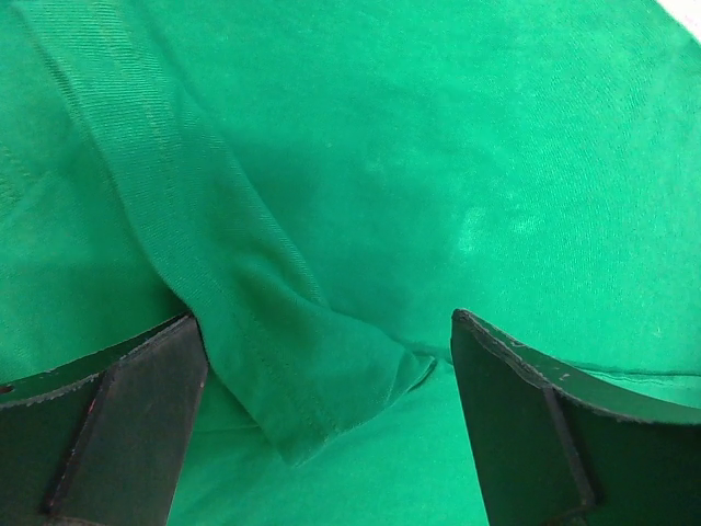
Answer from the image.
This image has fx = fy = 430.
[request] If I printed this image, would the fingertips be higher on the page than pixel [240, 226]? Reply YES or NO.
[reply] NO.
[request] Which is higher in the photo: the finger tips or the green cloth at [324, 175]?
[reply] The green cloth at [324, 175].
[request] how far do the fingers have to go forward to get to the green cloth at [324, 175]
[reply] Approx. 0.051 m.
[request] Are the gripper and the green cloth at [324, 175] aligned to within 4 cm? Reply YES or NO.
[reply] YES
